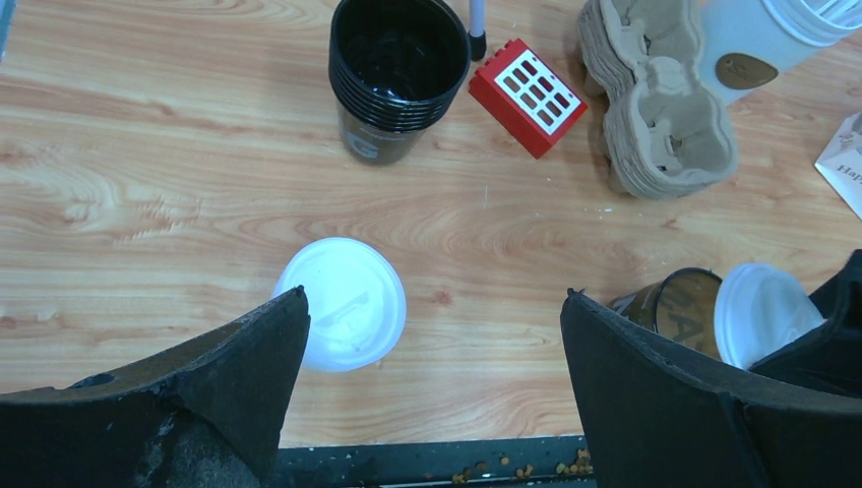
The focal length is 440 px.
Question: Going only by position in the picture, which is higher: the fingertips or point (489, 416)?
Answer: the fingertips

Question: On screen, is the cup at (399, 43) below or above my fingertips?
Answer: above

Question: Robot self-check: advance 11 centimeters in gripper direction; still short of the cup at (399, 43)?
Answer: yes

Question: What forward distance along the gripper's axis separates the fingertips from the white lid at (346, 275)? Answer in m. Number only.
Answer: 0.100

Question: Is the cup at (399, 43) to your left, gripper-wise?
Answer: yes

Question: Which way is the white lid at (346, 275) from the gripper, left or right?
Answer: left

